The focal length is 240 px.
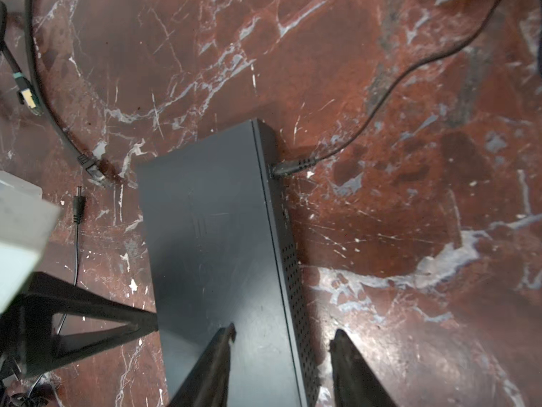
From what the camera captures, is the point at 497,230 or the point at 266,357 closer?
the point at 497,230

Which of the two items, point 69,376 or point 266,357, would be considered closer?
point 266,357

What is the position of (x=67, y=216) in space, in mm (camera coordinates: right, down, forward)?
(-212, 13, 261)

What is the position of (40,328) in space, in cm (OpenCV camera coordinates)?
(-13.5, 6.8, 14.7)

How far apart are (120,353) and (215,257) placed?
163mm

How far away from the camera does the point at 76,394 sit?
0.852 feet

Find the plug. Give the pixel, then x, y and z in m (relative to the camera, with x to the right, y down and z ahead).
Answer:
[79, 203], at (-0.188, 0.000, 0.245)

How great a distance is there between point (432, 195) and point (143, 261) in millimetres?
221

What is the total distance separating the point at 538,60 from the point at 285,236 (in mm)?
144

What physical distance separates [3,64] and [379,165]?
17.98 inches

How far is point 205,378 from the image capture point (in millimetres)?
69

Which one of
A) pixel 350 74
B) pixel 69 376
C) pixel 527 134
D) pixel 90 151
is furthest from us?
pixel 69 376

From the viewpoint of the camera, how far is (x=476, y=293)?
0.389ft

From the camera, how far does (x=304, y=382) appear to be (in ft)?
0.437

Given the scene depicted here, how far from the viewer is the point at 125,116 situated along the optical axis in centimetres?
22.1

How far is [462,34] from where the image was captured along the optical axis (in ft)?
0.389

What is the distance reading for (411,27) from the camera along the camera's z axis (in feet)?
0.419

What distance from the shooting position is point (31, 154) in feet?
0.950
